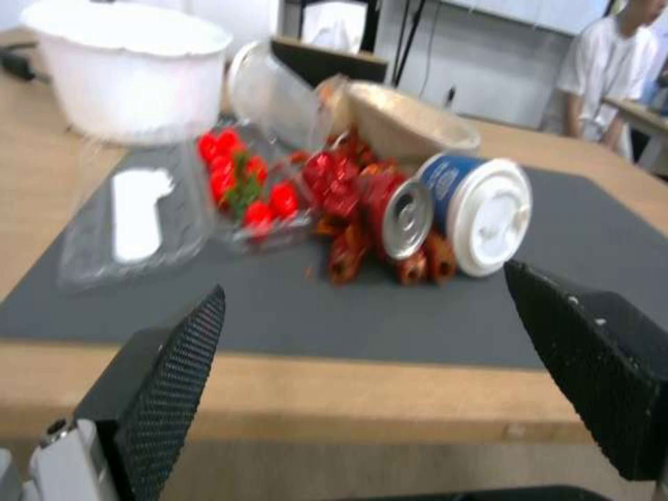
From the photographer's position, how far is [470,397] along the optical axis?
23.2 centimetres

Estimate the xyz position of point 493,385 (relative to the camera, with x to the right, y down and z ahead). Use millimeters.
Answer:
(112, 70, 242)

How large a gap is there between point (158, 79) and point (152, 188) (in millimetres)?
101

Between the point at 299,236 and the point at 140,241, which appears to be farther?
the point at 299,236

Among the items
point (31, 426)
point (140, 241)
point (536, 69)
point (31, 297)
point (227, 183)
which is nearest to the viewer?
point (31, 426)

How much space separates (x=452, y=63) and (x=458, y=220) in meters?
2.928

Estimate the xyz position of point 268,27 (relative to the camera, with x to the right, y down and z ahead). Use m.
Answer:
(-0.135, -0.340, 0.663)

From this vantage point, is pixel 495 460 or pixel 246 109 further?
pixel 495 460

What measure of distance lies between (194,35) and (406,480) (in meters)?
0.967

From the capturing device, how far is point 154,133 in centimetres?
39.1

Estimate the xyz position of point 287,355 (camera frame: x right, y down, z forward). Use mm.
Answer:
(-33, 50, 229)

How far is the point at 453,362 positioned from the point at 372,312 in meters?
0.067

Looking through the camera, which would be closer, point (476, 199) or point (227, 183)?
point (476, 199)

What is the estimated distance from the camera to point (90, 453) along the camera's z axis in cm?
6.4

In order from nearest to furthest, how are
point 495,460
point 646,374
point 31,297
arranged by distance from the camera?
point 646,374
point 31,297
point 495,460

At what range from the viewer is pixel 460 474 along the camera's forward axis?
1015 mm

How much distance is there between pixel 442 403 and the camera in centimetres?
22.4

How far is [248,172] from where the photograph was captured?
0.351m

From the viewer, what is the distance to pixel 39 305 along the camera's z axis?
0.714 ft

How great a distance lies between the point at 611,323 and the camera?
79 millimetres

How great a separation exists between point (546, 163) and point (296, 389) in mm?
634

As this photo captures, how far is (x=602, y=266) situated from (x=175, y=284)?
0.455 meters

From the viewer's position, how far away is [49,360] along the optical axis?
0.194 meters
